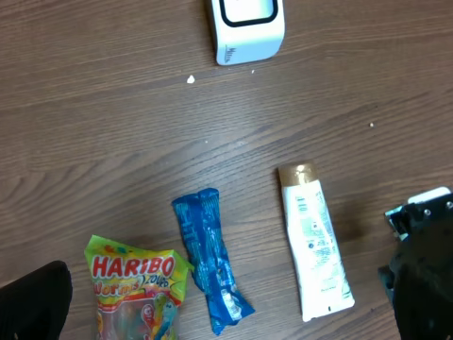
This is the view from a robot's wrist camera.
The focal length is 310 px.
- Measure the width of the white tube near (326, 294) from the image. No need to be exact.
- 0.06 meters
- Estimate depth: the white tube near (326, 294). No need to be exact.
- 0.41 meters
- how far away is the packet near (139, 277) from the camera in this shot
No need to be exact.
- 0.36 meters
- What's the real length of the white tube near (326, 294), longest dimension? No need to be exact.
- 0.21 meters
